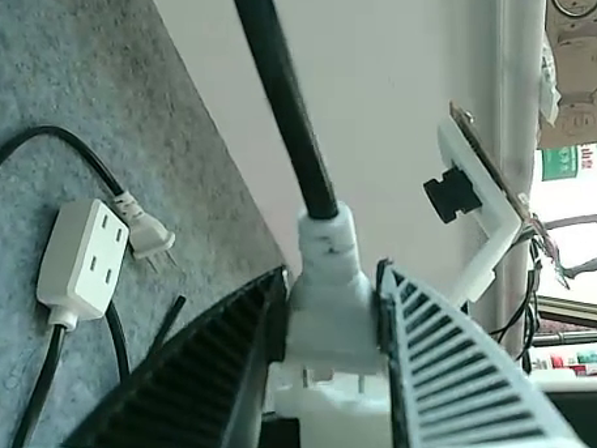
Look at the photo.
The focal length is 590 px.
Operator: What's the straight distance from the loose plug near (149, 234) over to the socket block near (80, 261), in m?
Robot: That's roughly 0.080m.
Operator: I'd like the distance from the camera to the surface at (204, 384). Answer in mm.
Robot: Maybe 97mm.
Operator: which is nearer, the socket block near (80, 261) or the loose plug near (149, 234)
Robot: the socket block
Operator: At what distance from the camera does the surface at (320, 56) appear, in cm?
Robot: About 46.4cm.
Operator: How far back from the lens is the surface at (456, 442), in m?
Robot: About 0.081m.
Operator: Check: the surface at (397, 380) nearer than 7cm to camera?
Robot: no
